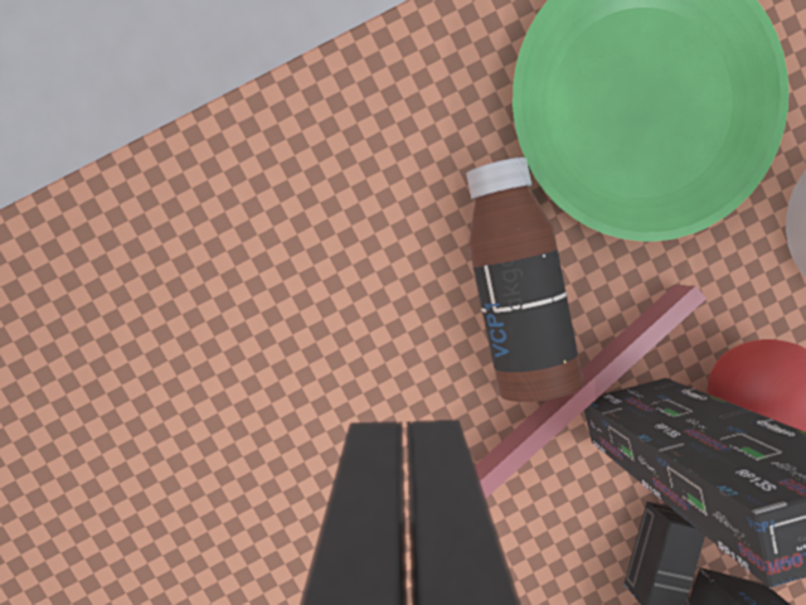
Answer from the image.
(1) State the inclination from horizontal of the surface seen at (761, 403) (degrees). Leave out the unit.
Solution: 48
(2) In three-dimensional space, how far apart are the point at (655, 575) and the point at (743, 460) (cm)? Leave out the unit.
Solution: 12.4
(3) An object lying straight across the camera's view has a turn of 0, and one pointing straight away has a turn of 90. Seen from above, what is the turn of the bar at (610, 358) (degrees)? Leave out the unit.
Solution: 42
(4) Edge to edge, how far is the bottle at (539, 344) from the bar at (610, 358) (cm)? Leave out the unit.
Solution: 0.6
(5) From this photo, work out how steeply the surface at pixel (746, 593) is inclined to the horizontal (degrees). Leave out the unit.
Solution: 90
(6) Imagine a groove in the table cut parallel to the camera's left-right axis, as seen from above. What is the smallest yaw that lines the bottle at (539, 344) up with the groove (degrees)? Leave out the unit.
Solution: 78
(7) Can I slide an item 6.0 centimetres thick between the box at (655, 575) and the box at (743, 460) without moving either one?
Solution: No
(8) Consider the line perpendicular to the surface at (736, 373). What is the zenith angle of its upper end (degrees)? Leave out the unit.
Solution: 77
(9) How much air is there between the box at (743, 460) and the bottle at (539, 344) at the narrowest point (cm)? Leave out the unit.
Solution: 2.0
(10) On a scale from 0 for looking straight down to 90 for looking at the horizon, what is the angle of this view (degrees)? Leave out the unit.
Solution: 5
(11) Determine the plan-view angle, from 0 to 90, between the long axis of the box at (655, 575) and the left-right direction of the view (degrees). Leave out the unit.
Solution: 76
